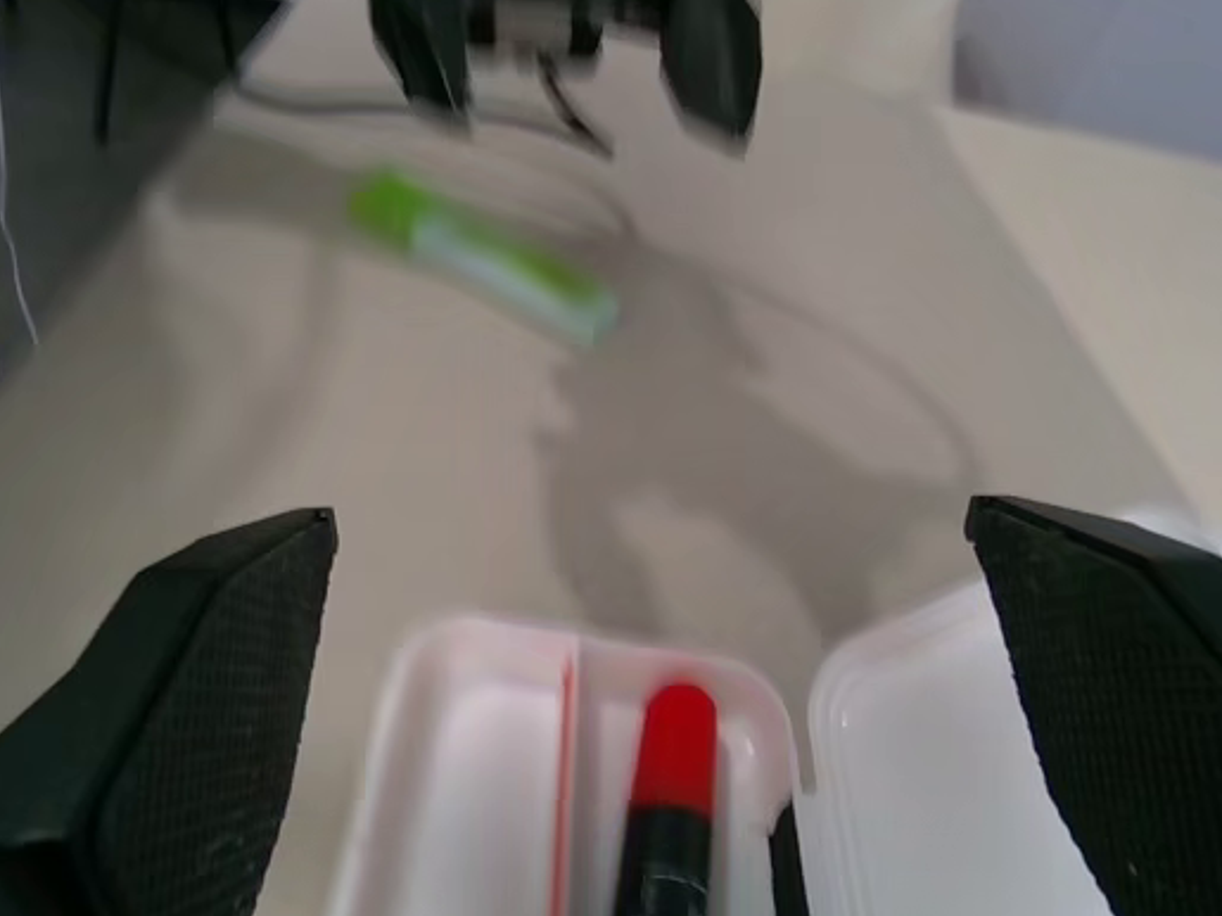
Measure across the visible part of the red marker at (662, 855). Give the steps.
Real size ≈ 1.6 cm
Edge pixels: (623, 854), (708, 858)
Size in the image = sqrt((708 - 623)^2 + (858 - 854)^2) = 85 px
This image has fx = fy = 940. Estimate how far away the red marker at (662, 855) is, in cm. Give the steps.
Distance from the camera = focal length * real size / size in the image = 940 * 1.6 / 85 = 17.7 cm
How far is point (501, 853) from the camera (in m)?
0.19
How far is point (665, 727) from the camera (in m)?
0.20
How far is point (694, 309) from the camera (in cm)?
36.4
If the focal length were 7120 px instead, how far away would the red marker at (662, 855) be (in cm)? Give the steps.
Distance from the camera = focal length * real size / size in the image = 7120 * 1.6 / 85 = 134.0 cm
